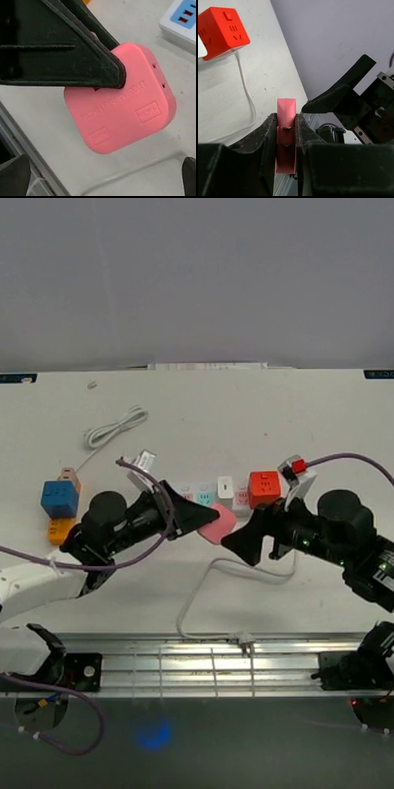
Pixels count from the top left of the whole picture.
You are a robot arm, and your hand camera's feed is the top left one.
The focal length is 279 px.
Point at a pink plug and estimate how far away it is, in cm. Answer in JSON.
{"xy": [121, 100], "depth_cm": 16.9}
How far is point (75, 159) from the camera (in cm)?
39.9
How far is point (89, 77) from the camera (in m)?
0.169
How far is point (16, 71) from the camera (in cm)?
18.5
